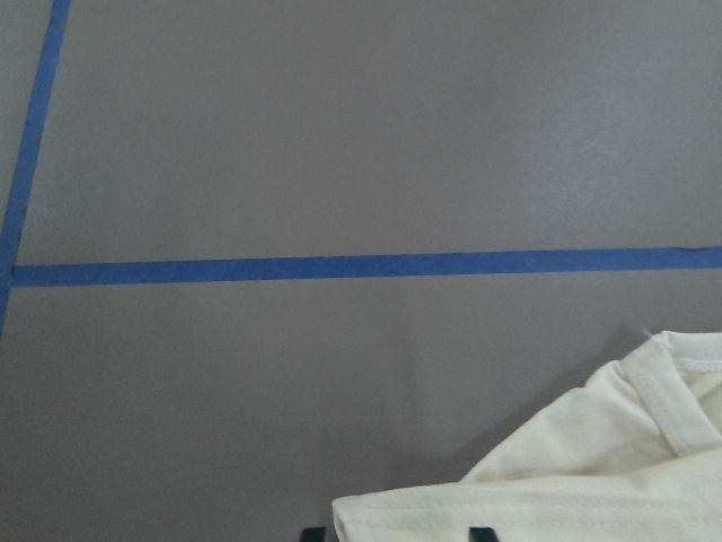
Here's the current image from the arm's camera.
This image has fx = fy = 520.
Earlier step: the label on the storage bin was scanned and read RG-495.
Input: Is the camera closer to the T-shirt at (586,492) than to the blue tape grid at (339,268)? Return a boolean.
Output: true
Input: Distance of the spot at pixel (575,115) from the lens? Use centimetres.
Output: 25.2 centimeters
Input: Which one is closer up, the spot at pixel (648,26) or the spot at pixel (244,360)?
Output: the spot at pixel (244,360)
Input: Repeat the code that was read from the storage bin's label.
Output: RG-495
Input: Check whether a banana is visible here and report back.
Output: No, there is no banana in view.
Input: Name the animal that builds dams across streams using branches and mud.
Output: The beaver builds dams from branches and mud.
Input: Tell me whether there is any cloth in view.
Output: Yes, there is.
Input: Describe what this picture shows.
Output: A piece of cream-coloured fabric lies at the lower right of a plain grey surface marked with blue lines, with two dark tips at the bottom edge.
